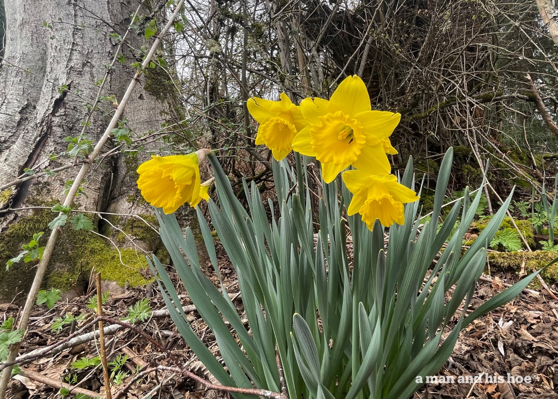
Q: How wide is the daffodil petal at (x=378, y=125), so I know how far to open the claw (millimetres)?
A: 27
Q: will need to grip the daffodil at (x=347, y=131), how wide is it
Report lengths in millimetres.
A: 96
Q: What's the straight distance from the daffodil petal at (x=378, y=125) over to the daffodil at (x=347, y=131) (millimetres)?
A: 28
